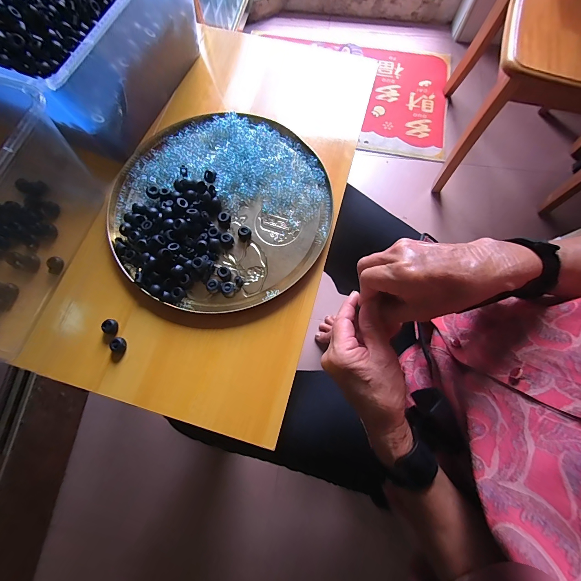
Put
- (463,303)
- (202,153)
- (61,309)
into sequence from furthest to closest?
(202,153)
(61,309)
(463,303)

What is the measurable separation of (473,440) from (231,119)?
489mm

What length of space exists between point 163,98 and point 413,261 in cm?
44.9

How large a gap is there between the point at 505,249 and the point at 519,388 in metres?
0.129

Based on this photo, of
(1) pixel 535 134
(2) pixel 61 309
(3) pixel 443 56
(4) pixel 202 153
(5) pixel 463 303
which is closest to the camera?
(5) pixel 463 303

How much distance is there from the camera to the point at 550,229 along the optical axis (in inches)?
38.22

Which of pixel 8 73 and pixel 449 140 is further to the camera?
pixel 449 140

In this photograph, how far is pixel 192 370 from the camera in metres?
0.354

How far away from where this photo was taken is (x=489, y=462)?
0.851 ft

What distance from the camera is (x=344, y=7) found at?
1.199m

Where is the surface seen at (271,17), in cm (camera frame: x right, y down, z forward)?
(-8.0, -114.8, 123.5)

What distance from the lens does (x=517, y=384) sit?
0.273 meters

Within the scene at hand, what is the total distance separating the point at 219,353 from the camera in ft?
1.184

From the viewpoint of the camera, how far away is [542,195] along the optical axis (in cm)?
100.9

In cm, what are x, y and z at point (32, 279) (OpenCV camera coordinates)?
(-33.2, -1.4, 37.8)

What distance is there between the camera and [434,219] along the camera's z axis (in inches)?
38.99

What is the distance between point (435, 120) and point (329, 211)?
978mm

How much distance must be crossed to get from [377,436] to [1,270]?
0.494m

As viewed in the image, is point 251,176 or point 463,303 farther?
point 251,176

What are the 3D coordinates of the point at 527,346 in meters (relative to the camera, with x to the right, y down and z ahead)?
(0.226, 0.054, 0.280)

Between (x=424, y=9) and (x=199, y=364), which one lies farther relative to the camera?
(x=424, y=9)

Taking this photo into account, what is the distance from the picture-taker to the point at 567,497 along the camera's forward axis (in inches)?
7.89

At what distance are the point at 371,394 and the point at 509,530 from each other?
0.127 meters
